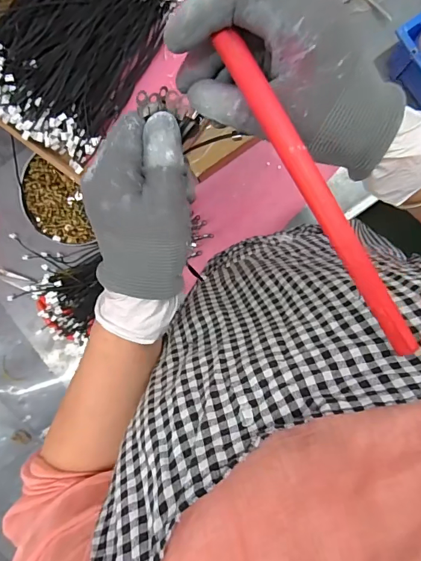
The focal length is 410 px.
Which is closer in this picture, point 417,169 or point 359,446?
point 359,446

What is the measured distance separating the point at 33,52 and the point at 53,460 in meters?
0.453

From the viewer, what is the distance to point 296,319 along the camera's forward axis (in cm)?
25.8

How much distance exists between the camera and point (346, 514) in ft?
0.549

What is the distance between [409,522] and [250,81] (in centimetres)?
20.5

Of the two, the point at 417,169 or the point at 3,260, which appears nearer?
the point at 417,169

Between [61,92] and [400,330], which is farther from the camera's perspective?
[61,92]

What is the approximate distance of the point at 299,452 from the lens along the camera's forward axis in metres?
0.199

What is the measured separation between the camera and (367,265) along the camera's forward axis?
198mm

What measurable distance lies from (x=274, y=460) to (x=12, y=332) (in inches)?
21.74

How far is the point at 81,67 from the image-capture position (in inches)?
18.92

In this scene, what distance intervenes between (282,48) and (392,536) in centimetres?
21.6

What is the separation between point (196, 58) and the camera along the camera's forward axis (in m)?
0.219

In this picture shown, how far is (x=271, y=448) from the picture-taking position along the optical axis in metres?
0.203

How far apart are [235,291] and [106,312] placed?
0.109m

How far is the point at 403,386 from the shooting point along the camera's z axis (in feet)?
0.612

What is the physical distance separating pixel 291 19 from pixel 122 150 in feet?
0.375

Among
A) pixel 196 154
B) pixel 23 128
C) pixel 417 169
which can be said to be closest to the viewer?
pixel 417 169

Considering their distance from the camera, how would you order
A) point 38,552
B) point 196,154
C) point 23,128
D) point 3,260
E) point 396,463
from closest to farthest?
point 396,463 → point 38,552 → point 23,128 → point 196,154 → point 3,260

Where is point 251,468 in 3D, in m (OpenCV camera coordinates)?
(0.020, 0.089, 0.200)

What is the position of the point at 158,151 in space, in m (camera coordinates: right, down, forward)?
(-0.030, -0.077, 0.236)

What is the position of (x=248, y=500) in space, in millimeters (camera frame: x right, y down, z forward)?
(18, 100, 192)

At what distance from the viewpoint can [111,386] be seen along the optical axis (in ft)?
0.963
